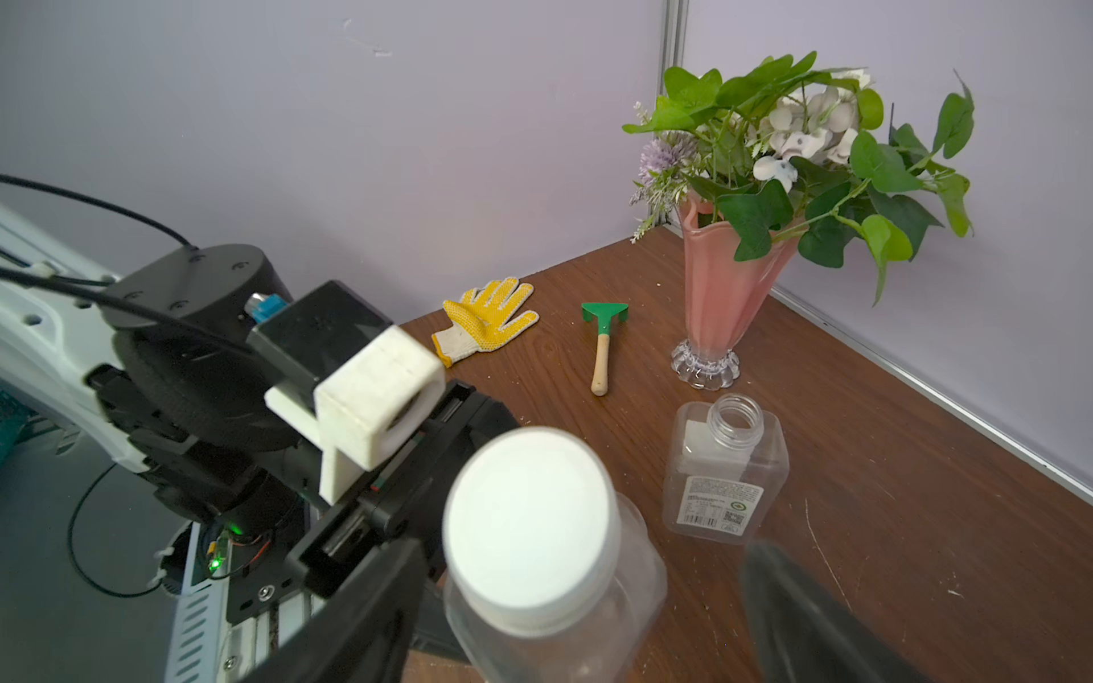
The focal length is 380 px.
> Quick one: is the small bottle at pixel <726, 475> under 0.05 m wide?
no
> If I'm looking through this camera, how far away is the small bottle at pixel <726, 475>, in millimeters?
approximately 311 mm
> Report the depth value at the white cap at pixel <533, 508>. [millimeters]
approximately 77 mm
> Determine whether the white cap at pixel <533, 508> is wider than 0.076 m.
no
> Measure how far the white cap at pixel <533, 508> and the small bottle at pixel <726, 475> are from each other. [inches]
approximately 11.0 in
